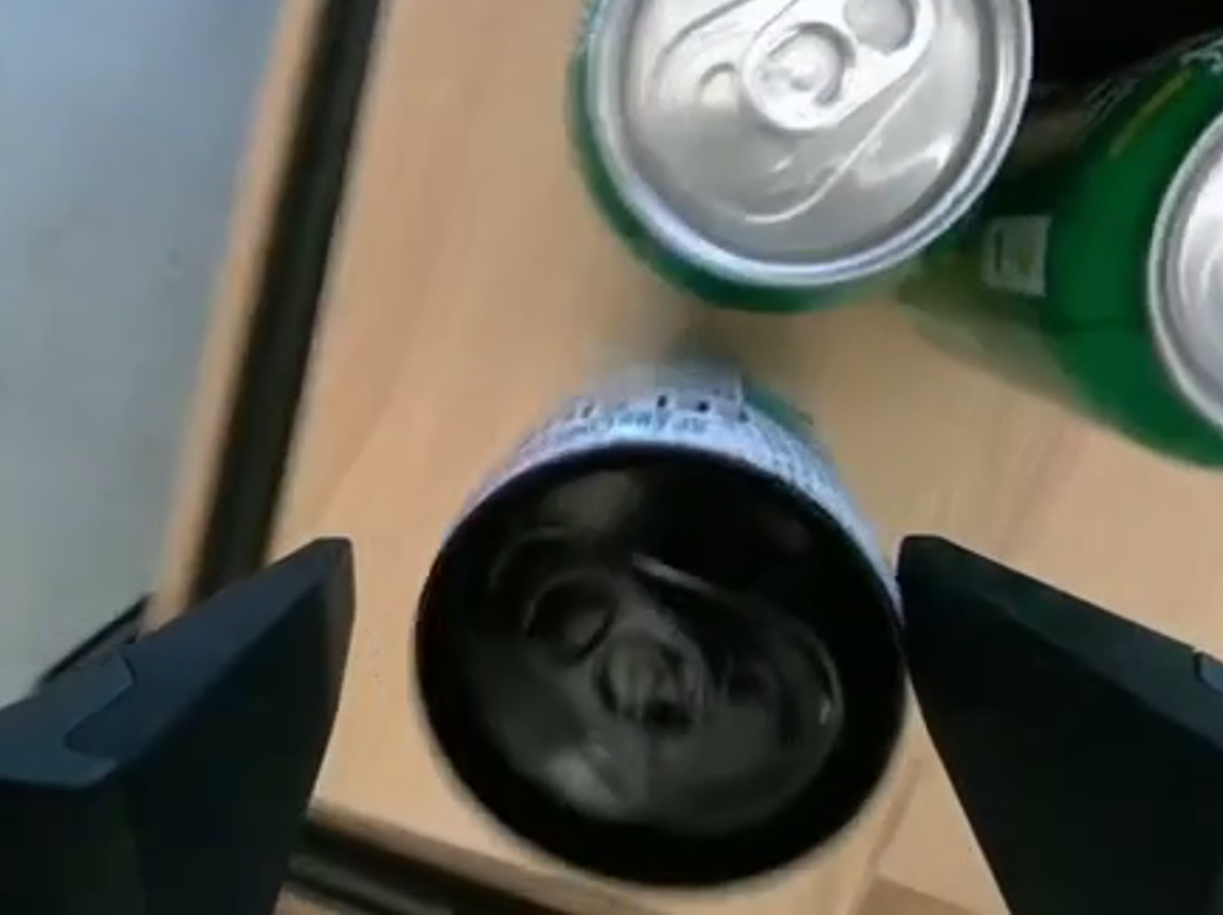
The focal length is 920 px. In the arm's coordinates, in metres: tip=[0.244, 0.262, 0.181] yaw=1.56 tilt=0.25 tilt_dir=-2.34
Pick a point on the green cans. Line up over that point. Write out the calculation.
Green cans: at (797, 86)
Where the gripper would land: (612, 575)
Gap right in the image ≈ 0.021 m
Gap up in the image ≈ 0.058 m
Image right, in the arm's axes = (cos(yaw), sin(yaw)) = (cos(1.56), sin(1.56)) = (0.011, 1.000)
Image up, in the arm's axes = (-sin(yaw), cos(yaw)) = (-1.000, 0.011)
Move = gap right × image right + gap up × image up = 0.021 × (0.011, 1.000) + 0.058 × (-1.000, 0.011) = (-0.058, 0.022) m
Target = tip + move = (0.244, 0.262) + (-0.058, 0.022) = (0.186, 0.284) m
Length of the move = √((-0.058)² + 0.022²) = 0.062 m
Lined up to begin with (within 0.02 m)? 0.062 ≥ 0.02, so no
